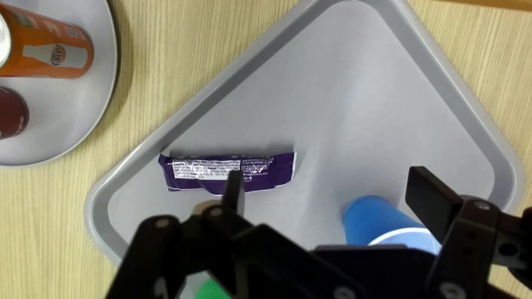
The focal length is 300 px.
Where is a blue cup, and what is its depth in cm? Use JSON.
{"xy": [376, 224], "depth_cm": 26.4}
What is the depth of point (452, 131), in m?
0.320
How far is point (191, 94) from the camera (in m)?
0.323
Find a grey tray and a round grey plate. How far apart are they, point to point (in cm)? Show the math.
Grey tray: at (374, 104), depth ≈ 31.9 cm
Round grey plate: at (66, 108), depth ≈ 32.9 cm
Offset across the image ≈ 32.8 cm
Depth offset = 32.9 − 31.9 = 1.0 cm
Total distance = √(offset across the image² + depth offset²) = √(32.8² + 1.0²) = 32.8 cm
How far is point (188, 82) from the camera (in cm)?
32.2
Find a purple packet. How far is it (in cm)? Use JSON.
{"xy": [225, 163], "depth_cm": 31.9}
